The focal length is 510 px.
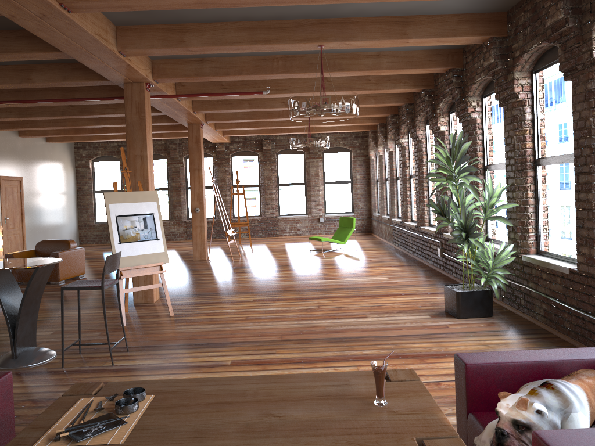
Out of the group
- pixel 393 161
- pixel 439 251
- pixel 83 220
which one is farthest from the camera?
pixel 83 220

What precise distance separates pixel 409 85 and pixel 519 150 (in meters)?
3.30

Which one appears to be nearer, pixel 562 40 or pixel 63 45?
pixel 562 40

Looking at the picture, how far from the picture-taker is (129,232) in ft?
20.6

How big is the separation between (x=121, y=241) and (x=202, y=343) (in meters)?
1.83

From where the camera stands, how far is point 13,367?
4594 mm

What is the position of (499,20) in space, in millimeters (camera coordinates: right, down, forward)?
(2254, -1989, 5728)

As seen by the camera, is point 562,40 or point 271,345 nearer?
point 562,40

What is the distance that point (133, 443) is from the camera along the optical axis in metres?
1.97

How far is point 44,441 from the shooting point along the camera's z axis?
6.61 feet

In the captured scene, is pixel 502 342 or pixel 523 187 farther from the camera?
pixel 523 187

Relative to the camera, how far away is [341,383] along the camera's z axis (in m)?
2.50

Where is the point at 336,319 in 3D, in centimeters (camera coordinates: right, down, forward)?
(44, 138, 589)

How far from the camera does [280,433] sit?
6.59ft

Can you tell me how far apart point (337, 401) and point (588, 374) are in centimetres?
114

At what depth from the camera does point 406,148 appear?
11496mm

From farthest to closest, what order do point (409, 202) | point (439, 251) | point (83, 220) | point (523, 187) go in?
point (83, 220) → point (409, 202) → point (439, 251) → point (523, 187)

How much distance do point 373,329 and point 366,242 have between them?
8725mm

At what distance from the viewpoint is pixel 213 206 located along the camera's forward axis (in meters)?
16.6

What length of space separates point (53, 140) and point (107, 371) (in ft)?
38.4

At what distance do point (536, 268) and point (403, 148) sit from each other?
21.2 feet

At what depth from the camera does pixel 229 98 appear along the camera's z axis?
29.0 feet

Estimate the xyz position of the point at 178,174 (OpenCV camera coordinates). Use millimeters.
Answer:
(-3785, -788, 16394)
